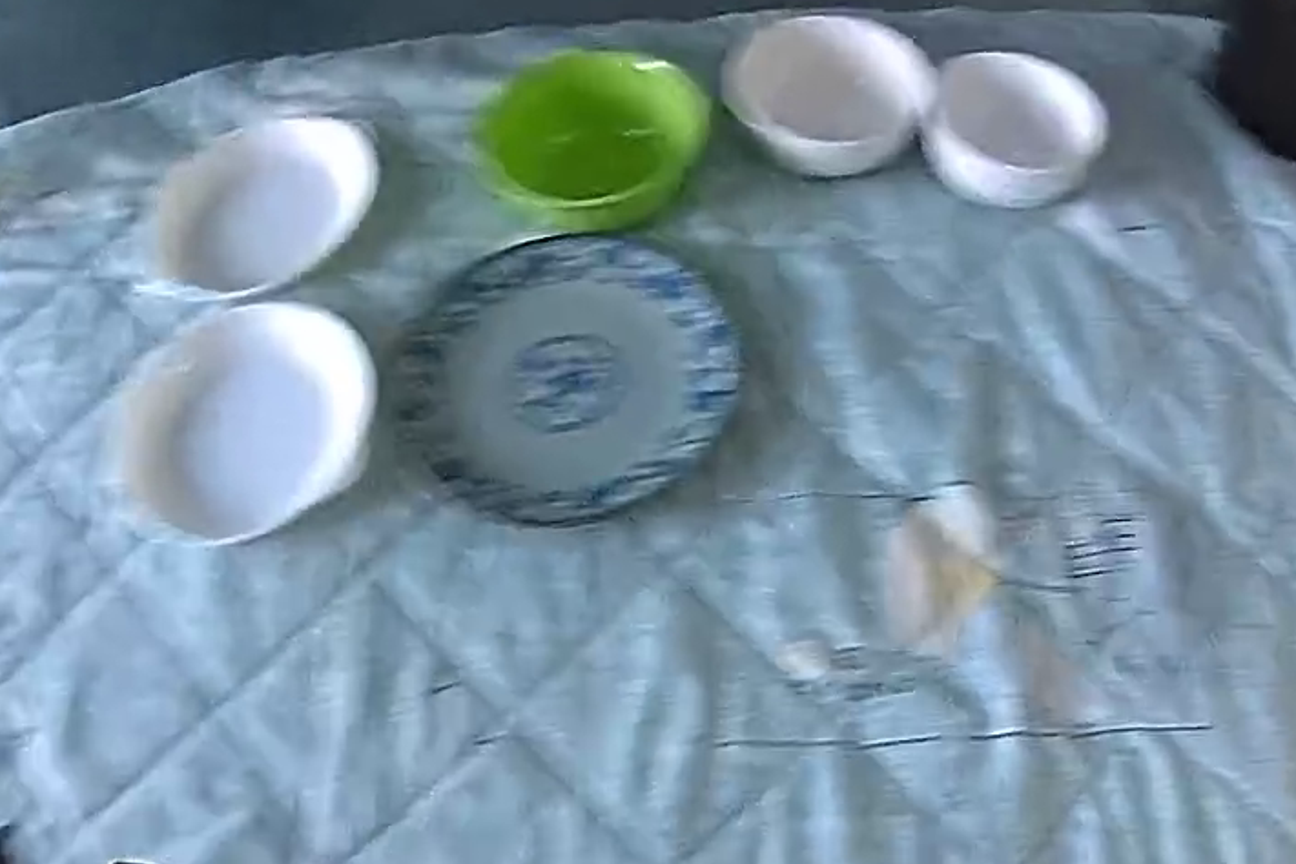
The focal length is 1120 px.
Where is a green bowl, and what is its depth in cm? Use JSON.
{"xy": [584, 139], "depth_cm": 62.4}
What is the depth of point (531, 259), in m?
0.588
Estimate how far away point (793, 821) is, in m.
0.462
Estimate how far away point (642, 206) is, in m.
0.581
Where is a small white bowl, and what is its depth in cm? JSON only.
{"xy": [1010, 132], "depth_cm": 59.2}
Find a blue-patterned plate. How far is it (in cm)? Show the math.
Location: (575, 370)
Opposite edges: (443, 480), (693, 274)
Apparent size = √((693 - 443)² + (480 - 274)²) = 324 px
Actual size ≈ 16.7 cm
Distance = focal length · actual size / apparent size = 1120 · 16.7 / 324 = 57.7 cm
